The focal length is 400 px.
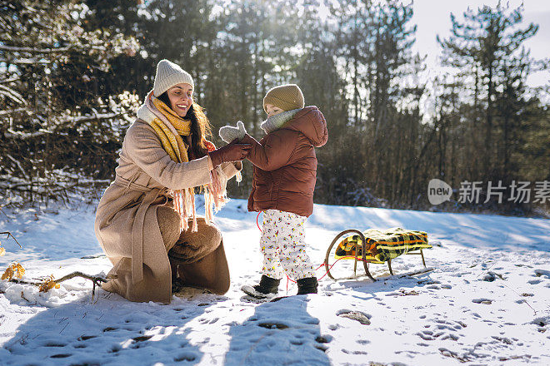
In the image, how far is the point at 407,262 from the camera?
479cm

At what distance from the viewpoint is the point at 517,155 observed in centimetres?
1932

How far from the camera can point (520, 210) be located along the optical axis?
49.7 ft

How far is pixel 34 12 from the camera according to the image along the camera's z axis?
7196mm

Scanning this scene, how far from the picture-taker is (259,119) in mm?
21999

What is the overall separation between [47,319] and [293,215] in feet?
5.98

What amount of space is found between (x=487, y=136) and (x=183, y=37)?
1535cm

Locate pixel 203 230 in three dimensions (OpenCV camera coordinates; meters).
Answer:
(-0.56, 0.38, 3.15)

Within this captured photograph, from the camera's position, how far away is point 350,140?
513 inches

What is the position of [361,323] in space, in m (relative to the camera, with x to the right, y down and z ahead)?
(0.50, 0.81, 2.28)

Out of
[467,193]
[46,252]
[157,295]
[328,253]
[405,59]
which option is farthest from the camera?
[405,59]

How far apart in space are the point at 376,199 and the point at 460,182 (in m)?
4.05

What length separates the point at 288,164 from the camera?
10.8 feet

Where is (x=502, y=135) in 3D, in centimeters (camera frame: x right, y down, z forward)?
(1137, -239, 1991)

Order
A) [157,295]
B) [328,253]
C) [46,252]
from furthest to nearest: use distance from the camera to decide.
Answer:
[46,252] → [328,253] → [157,295]

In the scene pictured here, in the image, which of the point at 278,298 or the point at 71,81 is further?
the point at 71,81

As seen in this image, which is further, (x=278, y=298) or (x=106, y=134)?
(x=106, y=134)

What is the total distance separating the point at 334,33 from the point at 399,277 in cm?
1939

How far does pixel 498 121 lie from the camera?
20.3 m

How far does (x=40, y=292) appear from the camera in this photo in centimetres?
275

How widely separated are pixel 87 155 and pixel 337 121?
10127 millimetres

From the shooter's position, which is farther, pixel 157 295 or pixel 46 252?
pixel 46 252

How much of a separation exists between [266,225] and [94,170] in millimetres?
7558
